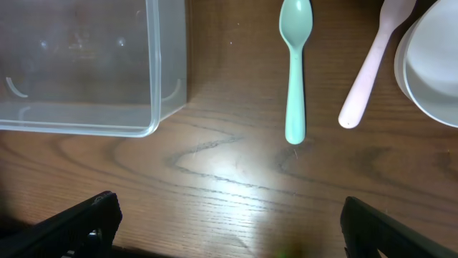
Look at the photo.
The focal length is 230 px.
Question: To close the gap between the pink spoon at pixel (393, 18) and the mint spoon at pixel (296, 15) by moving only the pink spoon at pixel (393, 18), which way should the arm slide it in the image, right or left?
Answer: left

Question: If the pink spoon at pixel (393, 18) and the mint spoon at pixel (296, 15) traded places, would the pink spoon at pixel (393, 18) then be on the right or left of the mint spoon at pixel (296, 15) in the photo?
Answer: left

